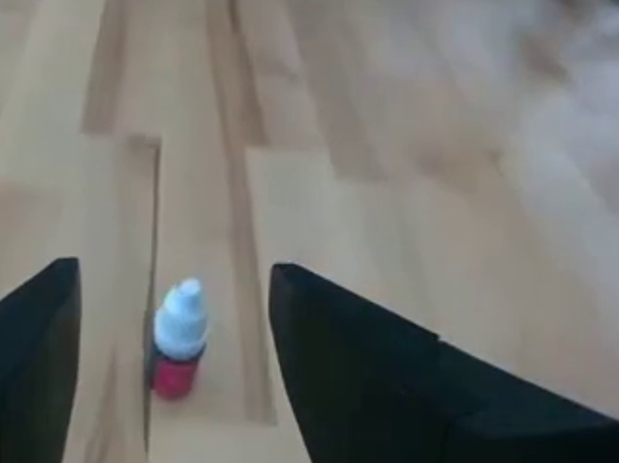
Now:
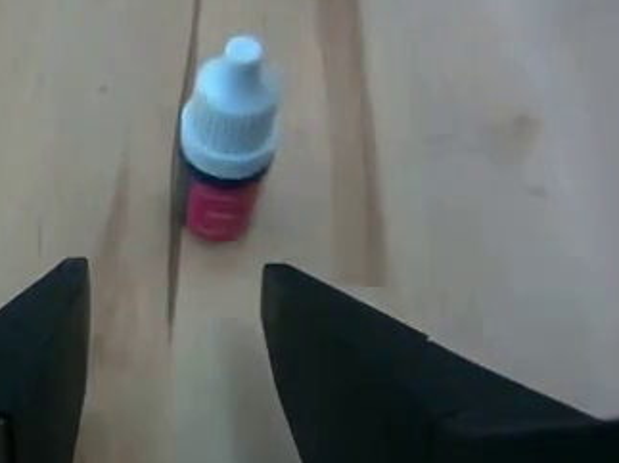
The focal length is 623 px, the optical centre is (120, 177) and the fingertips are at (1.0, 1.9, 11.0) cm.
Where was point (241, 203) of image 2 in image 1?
[187, 375]
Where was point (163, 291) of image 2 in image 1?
[141, 435]
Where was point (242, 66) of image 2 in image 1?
[191, 296]
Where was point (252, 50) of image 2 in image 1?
[196, 287]
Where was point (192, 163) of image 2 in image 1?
[159, 348]
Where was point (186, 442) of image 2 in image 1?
out of view
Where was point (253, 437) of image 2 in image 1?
out of view
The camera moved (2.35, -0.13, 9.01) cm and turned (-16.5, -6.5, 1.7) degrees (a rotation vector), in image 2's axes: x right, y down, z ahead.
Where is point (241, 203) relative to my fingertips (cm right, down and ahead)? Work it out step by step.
In image 1: (187, 375)
Lens distortion: small
With the camera's turn undone = (187, 375) rotated by (16.5, 6.5, -1.7) degrees = (258, 188)
Parallax in x = 258 - 241 = 17 px
Pixels from centre = 258 - 120 = 138 px
Depth = (focal length × move right - pixels from centre × move ahead) / parallax = (623 × 2.35 - 138 × 9.01) / 17 = (1464.05 - 1243.38) / 17 = 220.67 / 17 = 13.0 cm
Right of the camera = (x - centre x) × depth / focal length = (241 - 120) × 13.0 / 623 = 2.5 cm
Down from the camera = (y - centre y) × depth / focal length = (203 - 177) × 13.0 / 623 = 0.5 cm
Offset = (right, down, depth) - fingertips = (2.5, 0.5, 13.0) - (1.0, 1.9, 11.0) = (1.5, -1.4, 2.0) cm
Between the fingers? no
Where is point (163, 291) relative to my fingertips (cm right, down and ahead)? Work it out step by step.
In image 1: (141, 435)
Lens distortion: small
With the camera's turn undone = (141, 435) rotated by (16.5, 6.5, -1.7) degrees = (213, 242)
Parallax in x = 213 - 163 = 50 px
Pixels from centre = 213 - 120 = 93 px
Depth = (focal length × move right - pixels from centre × move ahead) / parallax = (623 × 2.35 - 93 × 9.01) / 50 = (1464.05 - 837.93) / 50 = 626.12 / 50 = 12.5 cm
Right of the camera = (x - centre x) × depth / focal length = (163 - 120) × 12.5 / 623 = 0.9 cm
Down from the camera = (y - centre y) × depth / focal length = (291 - 177) × 12.5 / 623 = 2.3 cm
Offset = (right, down, depth) - fingertips = (0.9, 2.3, 12.5) - (1.0, 1.9, 11.0) = (-0.1, 0.4, 1.5) cm
Between the fingers? maybe
